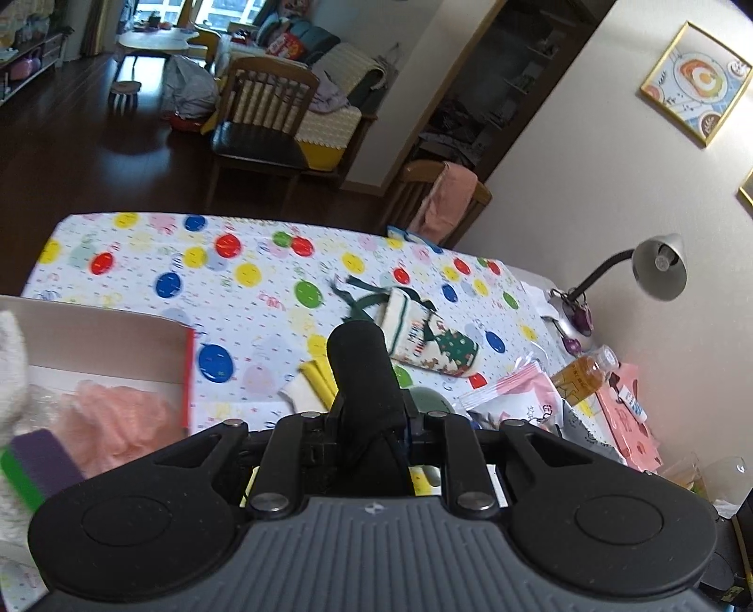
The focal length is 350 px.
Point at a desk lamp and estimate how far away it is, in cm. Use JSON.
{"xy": [660, 273], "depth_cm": 55.4}
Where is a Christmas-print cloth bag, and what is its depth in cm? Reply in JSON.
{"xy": [419, 338], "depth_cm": 49.1}
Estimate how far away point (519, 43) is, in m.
2.553
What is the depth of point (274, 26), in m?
2.701
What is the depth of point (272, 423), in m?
0.358
